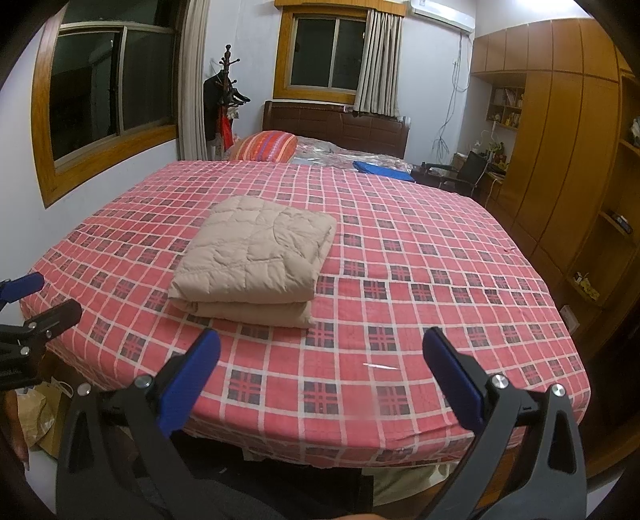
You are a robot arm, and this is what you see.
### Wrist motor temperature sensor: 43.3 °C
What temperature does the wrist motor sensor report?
43.3 °C

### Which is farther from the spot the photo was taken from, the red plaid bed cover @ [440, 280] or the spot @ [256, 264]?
The red plaid bed cover.

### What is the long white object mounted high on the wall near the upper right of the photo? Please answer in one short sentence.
It is a wall-mounted air conditioner.

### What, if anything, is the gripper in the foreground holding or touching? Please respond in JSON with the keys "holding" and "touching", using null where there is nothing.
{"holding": null, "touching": null}

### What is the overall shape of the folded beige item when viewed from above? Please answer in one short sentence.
It is roughly rectangular.

